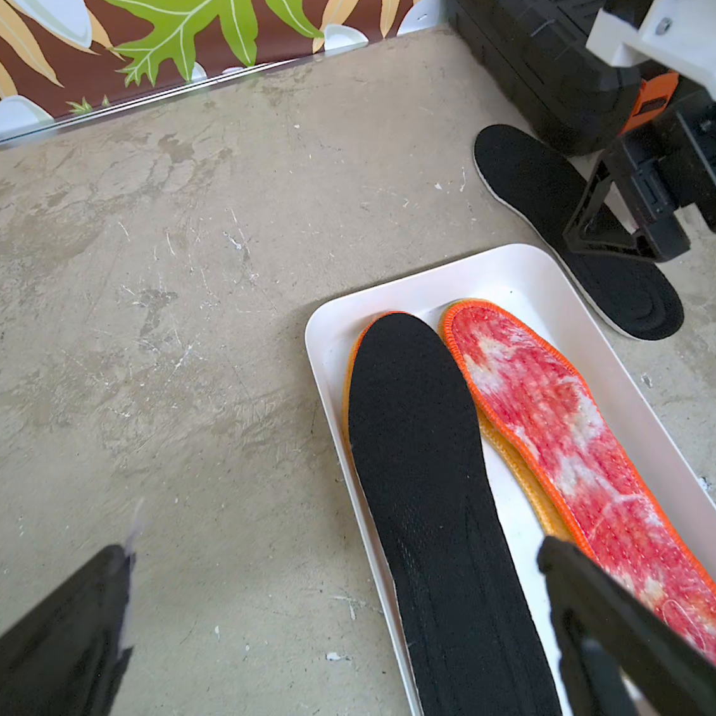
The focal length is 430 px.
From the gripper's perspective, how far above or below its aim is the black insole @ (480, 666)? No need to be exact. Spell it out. down: six inches
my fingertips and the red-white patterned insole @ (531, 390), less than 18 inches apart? yes
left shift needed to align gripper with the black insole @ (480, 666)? no
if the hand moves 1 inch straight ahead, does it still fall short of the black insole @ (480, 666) yes
